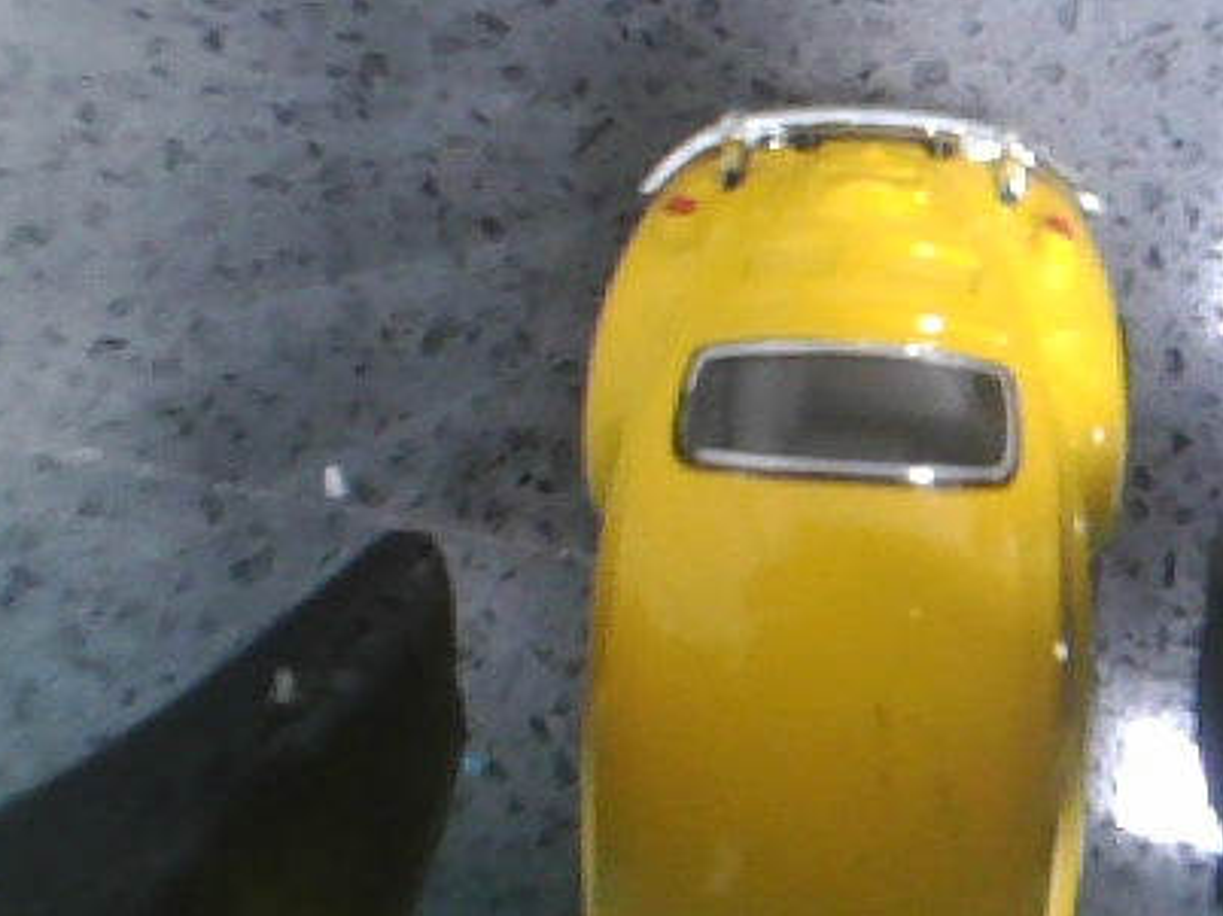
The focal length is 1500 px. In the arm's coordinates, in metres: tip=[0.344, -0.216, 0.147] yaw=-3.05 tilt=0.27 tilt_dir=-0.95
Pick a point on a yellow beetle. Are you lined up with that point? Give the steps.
Yellow beetle: pixel (856, 412)
Where the gripper would land: (809, 703)
Error right in the image ≈ 0.003 m
Error up in the image ≈ 0.023 m
Image right, in the arm's axes = (cos(yaw), sin(yaw)) = (cos(-3.05), sin(-3.05)) = (-0.996, -0.091)
Image up, in the arm's axes = (-sin(yaw), cos(yaw)) = (0.091, -0.996)
Move = error right × image right + error up × image up = 0.003 × (-0.996, -0.091) + 0.023 × (0.091, -0.996) = (-0.001, -0.023) m
New position = tip + move = (0.344, -0.216) + (-0.001, -0.023) = (0.343, -0.239) m
Length of the move = √((-0.001)² + (-0.023)²) = 0.023 m
Lined up (within 0.02 m)? 0.023 ≥ 0.02, so no
